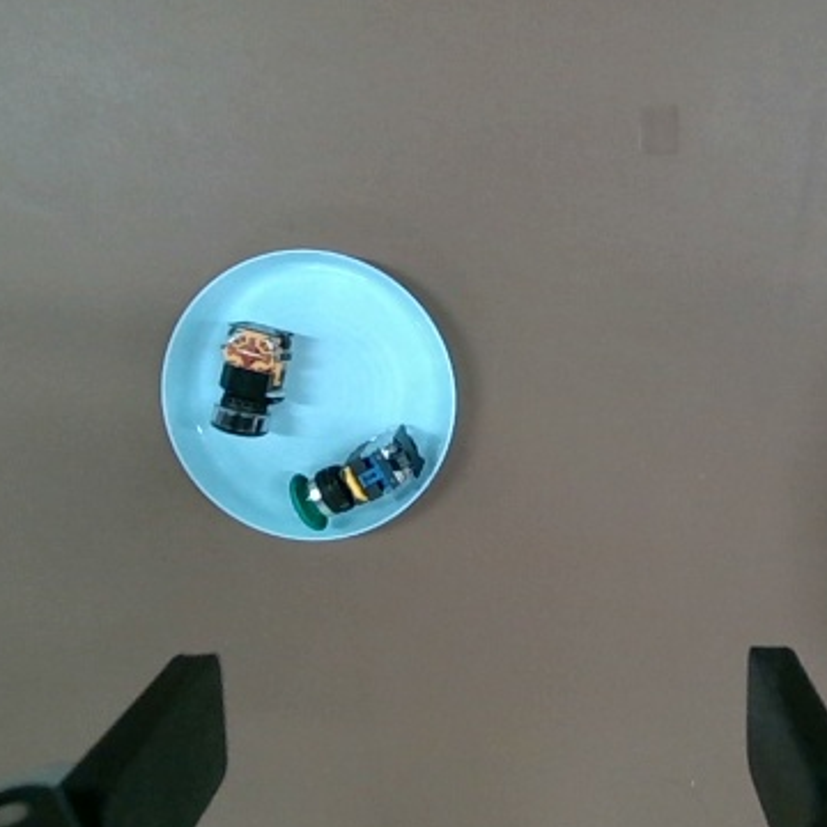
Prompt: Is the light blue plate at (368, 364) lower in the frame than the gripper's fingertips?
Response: Nope.

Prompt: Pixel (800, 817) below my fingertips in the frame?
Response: Yep.

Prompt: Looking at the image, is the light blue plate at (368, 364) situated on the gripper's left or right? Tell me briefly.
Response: Left, as far as I can tell.

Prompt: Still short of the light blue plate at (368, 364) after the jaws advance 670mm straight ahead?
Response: Nope.

